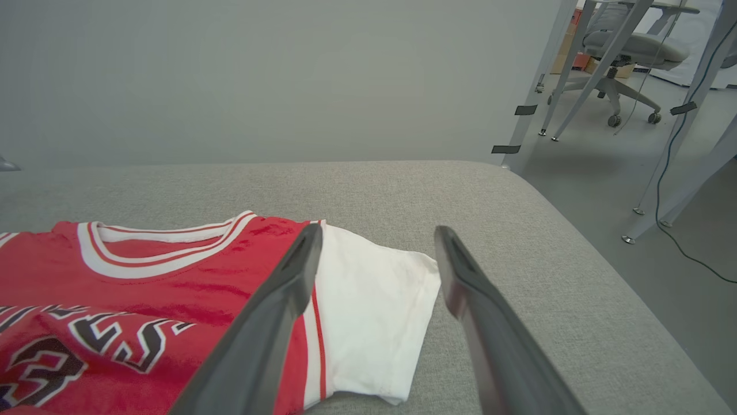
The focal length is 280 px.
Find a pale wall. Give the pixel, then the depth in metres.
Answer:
[259,74], 0.523 metres

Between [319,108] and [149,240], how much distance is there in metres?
0.402

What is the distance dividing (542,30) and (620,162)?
4.003 feet

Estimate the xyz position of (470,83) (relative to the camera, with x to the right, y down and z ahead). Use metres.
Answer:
(0.205, -0.246, 0.558)

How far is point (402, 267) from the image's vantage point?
0.254 metres

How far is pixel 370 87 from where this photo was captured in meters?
0.551

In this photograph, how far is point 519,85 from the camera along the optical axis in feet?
1.857

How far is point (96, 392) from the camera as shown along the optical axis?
0.521 ft

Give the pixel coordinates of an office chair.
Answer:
[628,45]

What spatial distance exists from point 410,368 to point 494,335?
14.9cm

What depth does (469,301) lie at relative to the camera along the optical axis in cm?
7.5

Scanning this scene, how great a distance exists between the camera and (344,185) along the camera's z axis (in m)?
0.365

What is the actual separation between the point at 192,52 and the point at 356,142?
13.53 inches

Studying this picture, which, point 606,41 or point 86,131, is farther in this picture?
point 606,41

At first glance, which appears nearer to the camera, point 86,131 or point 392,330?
point 392,330

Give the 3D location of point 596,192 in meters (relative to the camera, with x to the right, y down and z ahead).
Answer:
(0.928, -0.061, 1.119)

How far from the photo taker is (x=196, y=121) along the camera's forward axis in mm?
570

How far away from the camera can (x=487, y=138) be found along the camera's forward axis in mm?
637

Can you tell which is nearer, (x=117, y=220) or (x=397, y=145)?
(x=117, y=220)
